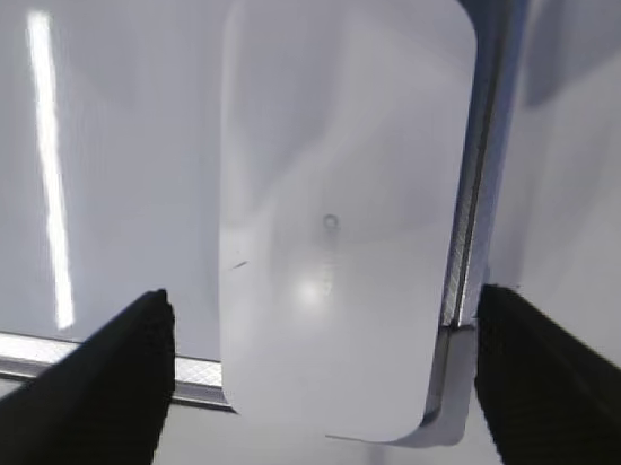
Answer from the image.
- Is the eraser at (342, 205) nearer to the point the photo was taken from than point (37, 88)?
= yes
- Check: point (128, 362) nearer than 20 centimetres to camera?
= yes
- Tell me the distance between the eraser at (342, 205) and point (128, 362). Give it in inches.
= 2.6
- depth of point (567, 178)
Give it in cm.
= 17.0
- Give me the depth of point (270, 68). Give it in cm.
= 13.5
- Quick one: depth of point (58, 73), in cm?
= 17.7
